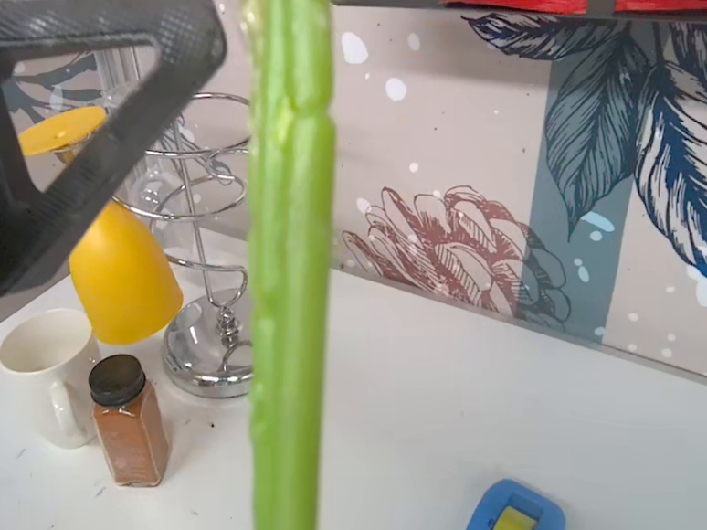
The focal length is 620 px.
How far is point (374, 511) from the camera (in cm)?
48.7
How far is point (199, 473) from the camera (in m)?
0.532
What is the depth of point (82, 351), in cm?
51.7
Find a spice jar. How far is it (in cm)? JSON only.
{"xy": [128, 417], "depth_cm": 47.9}
